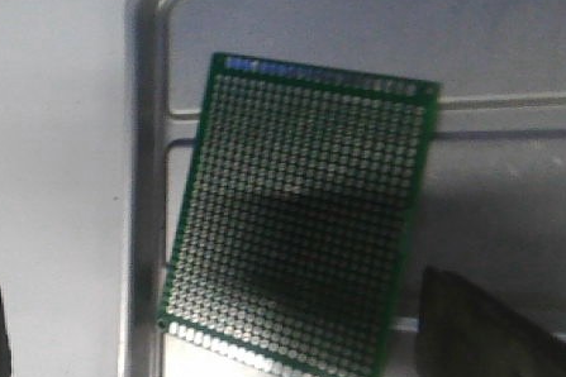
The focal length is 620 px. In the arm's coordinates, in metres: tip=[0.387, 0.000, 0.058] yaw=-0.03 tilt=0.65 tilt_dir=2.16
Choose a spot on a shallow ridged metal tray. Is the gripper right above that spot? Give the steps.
Shallow ridged metal tray: at (147, 185)
Spot straight below the gripper: (290, 305)
Gap right in the image ≈ -0.040 m
Gap up in the image ≈ 0.033 m
Image right, in the arm's axes = (cos(yaw), sin(yaw)) = (cos(-0.03), sin(-0.03)) = (1.000, -0.030)
Image up, in the arm's axes = (-sin(yaw), cos(yaw)) = (0.030, 1.000)
Move = gap right · image right + gap up · image up = -0.040 · (1.000, -0.030) + 0.033 · (0.030, 1.000) = (-0.039, 0.034) m
New position = tip + move = (0.387, 0.000) + (-0.039, 0.034) = (0.348, 0.034) m
Length of the move = √((-0.039)² + 0.034²) = 0.052 m
Lined up (within 0.02 m)? 0.052 ≥ 0.02, so no
